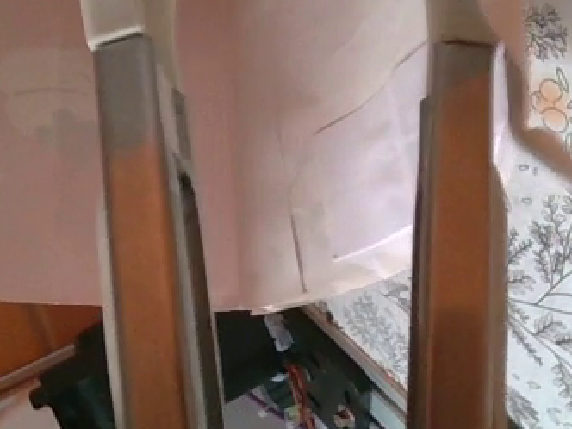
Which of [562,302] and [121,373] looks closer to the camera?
[121,373]

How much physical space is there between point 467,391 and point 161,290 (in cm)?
3.7

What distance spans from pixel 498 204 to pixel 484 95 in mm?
14

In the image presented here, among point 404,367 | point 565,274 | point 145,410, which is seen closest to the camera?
point 145,410

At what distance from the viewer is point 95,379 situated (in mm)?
381

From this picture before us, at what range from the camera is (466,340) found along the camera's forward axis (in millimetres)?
78

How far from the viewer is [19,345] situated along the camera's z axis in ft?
2.507

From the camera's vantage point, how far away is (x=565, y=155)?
0.709 ft

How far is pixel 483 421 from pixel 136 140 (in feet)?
0.168

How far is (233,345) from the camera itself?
0.437 metres

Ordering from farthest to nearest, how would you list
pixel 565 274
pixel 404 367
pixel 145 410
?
pixel 404 367 → pixel 565 274 → pixel 145 410

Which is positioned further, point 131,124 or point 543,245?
point 543,245

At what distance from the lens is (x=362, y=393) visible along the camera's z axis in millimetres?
390

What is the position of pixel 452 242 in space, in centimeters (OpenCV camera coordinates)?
(2.0, 0.3, 8.0)

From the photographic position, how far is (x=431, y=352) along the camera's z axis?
0.257 feet

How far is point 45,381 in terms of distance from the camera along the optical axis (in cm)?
38.3

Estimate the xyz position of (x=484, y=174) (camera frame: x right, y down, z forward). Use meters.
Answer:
(0.024, -0.005, 0.082)

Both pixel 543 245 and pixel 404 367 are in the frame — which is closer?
pixel 543 245

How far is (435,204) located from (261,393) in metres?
0.506

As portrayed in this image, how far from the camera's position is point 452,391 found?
77mm

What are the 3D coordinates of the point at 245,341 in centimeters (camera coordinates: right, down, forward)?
(-2.6, 8.4, 44.1)

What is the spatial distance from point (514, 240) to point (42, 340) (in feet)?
2.143

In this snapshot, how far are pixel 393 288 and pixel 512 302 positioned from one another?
0.080m
